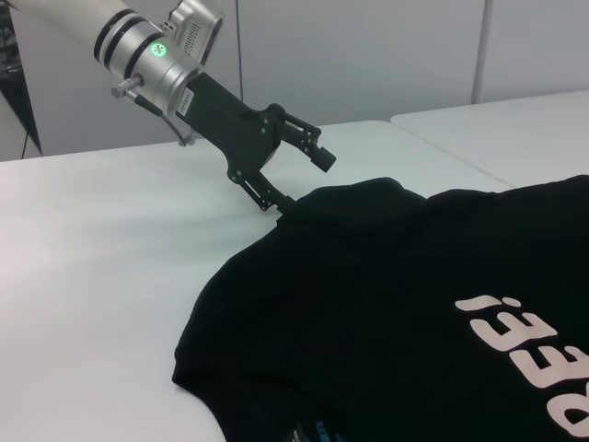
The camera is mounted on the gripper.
Judge whether point 205,29 lies more than 0.9 metres away from the camera.
A. Yes
B. No
B
For the log: distance between point 407,316 and point 159,159?
A. 0.62 metres
B. 0.43 metres
B
How much distance separates the camera from point 489,97?
A. 0.48 metres
B. 0.98 metres
B
Where along the depth axis is point 367,307, counting from the camera?
A. 0.17 metres
B. 0.11 metres
C. 0.27 metres
D. 0.42 metres
D
Depth comparison between point 159,159 and point 407,316: which is farther?
A. point 159,159
B. point 407,316
A
For the log: distance between point 205,29 and point 333,272?
A. 0.25 metres
B. 0.14 metres
A
